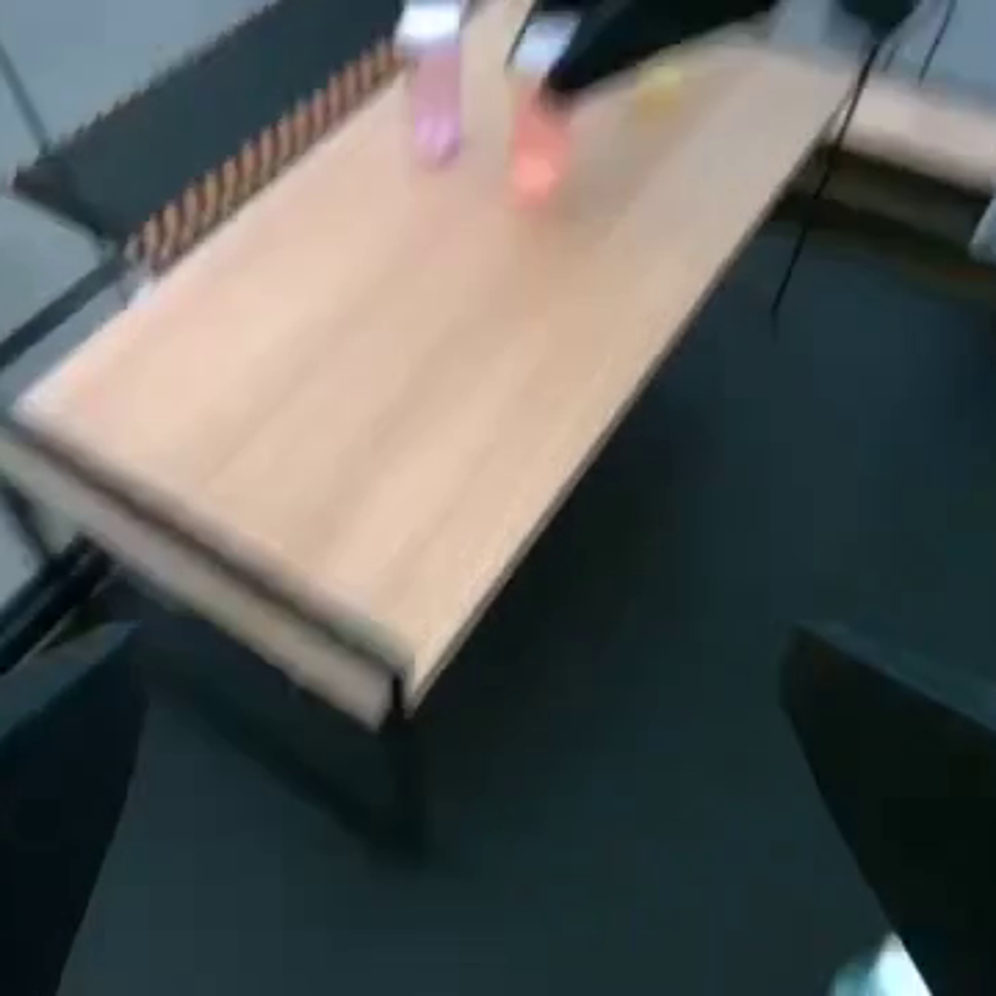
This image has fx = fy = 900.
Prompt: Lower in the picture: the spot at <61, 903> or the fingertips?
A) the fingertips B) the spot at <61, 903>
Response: B

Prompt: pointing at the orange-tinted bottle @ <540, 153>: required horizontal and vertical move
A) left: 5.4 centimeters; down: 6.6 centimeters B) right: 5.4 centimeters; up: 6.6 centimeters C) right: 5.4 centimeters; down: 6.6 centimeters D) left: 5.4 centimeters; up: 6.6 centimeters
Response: B

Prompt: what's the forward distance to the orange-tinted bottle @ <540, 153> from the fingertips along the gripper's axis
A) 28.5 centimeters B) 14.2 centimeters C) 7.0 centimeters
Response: A

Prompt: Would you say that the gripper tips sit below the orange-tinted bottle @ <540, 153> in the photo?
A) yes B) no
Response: A

